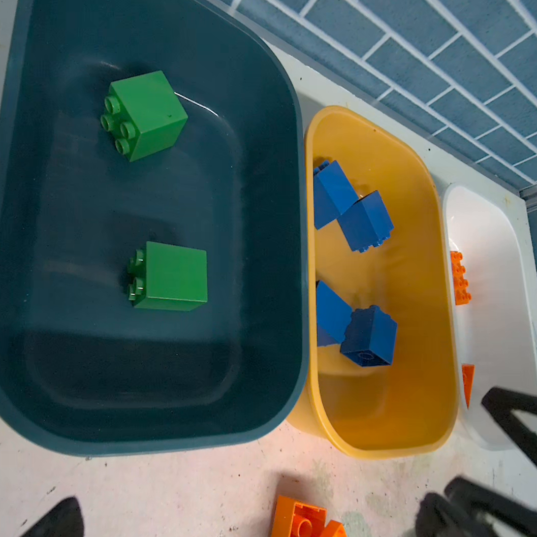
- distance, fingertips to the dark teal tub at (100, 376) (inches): 5.6
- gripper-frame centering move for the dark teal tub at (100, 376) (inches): left by 3.4, down by 1.5
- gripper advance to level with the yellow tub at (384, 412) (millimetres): 180
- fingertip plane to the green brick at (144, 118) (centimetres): 17.8
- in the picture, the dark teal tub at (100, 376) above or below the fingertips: above
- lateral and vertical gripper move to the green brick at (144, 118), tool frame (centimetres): left by 6.2, up by 9.2
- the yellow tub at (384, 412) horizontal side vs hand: right
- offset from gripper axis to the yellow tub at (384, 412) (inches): right by 5.0, down by 5.3
